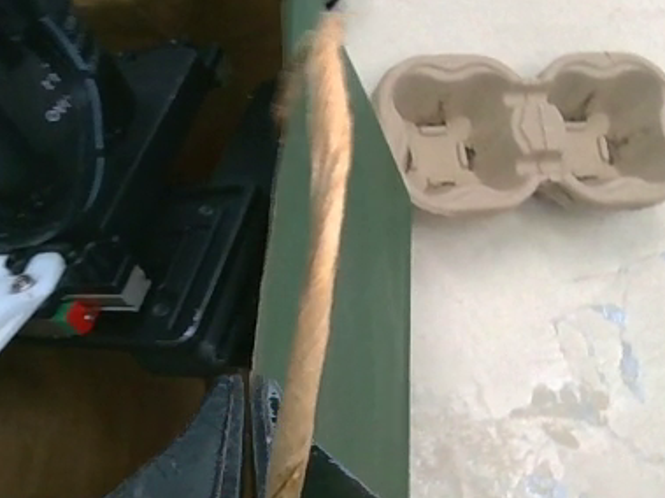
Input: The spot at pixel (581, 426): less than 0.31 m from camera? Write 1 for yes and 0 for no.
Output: 0
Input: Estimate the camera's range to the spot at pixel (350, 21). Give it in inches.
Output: Approximately 20.4 in
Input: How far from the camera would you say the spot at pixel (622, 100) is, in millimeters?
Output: Approximately 510 mm
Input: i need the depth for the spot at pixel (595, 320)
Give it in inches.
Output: Approximately 19.9 in
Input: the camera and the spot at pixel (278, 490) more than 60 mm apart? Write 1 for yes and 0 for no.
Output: 1
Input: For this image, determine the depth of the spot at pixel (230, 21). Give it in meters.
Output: Approximately 0.218 m
